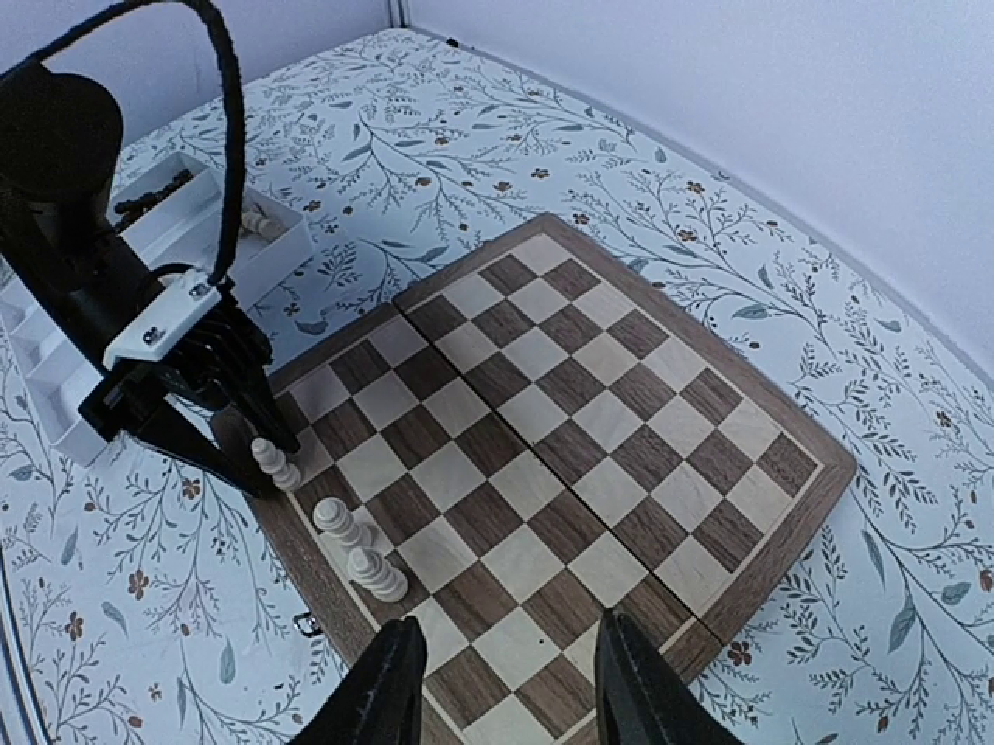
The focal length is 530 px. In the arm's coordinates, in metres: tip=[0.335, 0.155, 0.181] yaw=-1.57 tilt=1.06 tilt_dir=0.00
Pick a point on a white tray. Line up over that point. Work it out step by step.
White tray: at (42, 365)
Where the gripper would land: (510, 672)
Error right in the image ≈ -0.376 m
Error up in the image ≈ 0.184 m
Image right, in the arm's axes = (cos(yaw), sin(yaw)) = (cos(-1.57), sin(-1.57)) = (0.001, -1.000)
Image up, in the arm's axes = (-sin(yaw), cos(yaw)) = (1.000, 0.001)
Move = error right × image right + error up × image up = -0.376 × (0.001, -1.000) + 0.184 × (1.000, 0.001) = (0.184, 0.376) m
Target = tip + move = (0.335, 0.155) + (0.184, 0.376) = (0.519, 0.531) m
Length of the move = √(0.184² + 0.376²) = 0.419 m
Lined up before moving (within 0.02 m)? 0.419 ≥ 0.02, so no
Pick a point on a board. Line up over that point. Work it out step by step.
Board: at (550, 446)
Where the gripper would land: (510, 672)
Error right in the image ≈ 0.025 m
Error up in the image ≈ 0.117 m
Image right, in the arm's axes = (cos(yaw), sin(yaw)) = (cos(-1.57), sin(-1.57)) = (0.001, -1.000)
Image up, in the arm's axes = (-sin(yaw), cos(yaw)) = (1.000, 0.001)
Move = error right × image right + error up × image up = 0.025 × (0.001, -1.000) + 0.117 × (1.000, 0.001) = (0.117, -0.025) m
Target = tip + move = (0.335, 0.155) + (0.117, -0.025) = (0.452, 0.130) m
Length of the move = √(0.117² + (-0.025)²) = 0.120 m
Lined up before moving (within 0.02 m)? 0.120 ≥ 0.02, so no
